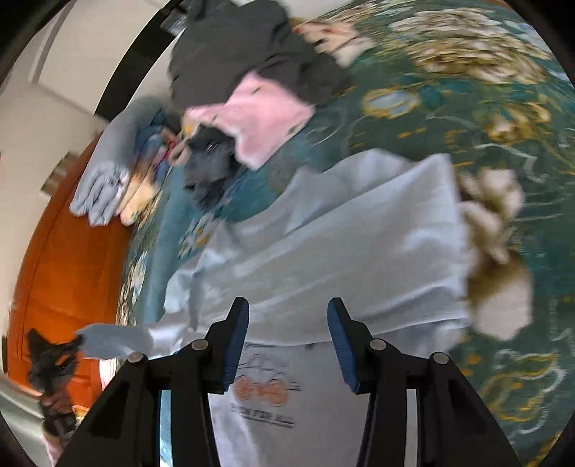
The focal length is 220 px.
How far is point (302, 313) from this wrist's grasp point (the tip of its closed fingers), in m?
0.064

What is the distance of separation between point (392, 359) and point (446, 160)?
0.146 metres

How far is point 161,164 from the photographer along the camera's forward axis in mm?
923

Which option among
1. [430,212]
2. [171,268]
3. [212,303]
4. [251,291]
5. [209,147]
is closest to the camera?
[430,212]

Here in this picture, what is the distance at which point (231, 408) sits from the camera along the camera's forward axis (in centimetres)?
19.1

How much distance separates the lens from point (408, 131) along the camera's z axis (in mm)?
177

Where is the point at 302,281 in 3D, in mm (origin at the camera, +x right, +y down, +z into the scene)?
(14, 33, 202)

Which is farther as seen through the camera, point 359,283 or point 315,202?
point 315,202

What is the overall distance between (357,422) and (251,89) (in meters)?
0.423

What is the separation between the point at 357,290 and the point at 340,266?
0.027 metres

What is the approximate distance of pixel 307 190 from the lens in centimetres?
22.0

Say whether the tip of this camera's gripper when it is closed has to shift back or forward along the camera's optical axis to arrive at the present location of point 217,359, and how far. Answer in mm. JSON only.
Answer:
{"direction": "back", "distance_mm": 57}

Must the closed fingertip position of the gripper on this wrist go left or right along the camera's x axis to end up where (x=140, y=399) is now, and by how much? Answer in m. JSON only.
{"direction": "left", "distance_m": 0.048}

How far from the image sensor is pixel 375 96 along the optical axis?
0.226 metres

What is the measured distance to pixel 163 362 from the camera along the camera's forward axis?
68mm

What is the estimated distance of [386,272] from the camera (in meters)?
0.142

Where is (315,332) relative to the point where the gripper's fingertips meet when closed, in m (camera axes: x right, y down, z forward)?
(0.022, 0.035, 0.044)

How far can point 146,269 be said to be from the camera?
23.88 inches

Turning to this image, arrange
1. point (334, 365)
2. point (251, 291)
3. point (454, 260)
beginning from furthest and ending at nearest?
point (251, 291) > point (334, 365) > point (454, 260)

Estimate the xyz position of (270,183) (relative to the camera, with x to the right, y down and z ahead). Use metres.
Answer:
(-0.024, -0.089, 0.302)

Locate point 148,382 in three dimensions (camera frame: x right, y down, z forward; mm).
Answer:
(-51, 50, 57)

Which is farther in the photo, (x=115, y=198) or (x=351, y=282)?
(x=115, y=198)

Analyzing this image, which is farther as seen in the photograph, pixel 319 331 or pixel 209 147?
pixel 209 147

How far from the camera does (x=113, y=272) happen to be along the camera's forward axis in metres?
0.866

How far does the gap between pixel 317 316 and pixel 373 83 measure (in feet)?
1.044

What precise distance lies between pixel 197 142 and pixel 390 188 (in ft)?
1.088

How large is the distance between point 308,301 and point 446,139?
0.656 ft
